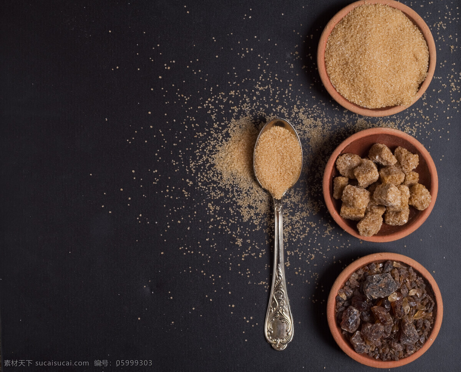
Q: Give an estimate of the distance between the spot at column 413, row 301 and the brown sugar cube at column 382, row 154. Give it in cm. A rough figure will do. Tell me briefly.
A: It's about 9 centimetres.
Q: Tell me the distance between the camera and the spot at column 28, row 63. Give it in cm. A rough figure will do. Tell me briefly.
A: About 22 centimetres.
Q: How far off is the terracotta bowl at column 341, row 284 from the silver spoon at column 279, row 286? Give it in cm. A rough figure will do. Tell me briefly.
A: Around 4 centimetres, point to point.
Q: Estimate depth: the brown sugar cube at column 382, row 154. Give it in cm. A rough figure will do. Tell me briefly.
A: Looks like 19 centimetres.
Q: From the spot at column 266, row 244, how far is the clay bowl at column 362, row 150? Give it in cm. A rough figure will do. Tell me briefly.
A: About 9 centimetres.
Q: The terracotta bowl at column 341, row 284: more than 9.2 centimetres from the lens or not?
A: Yes
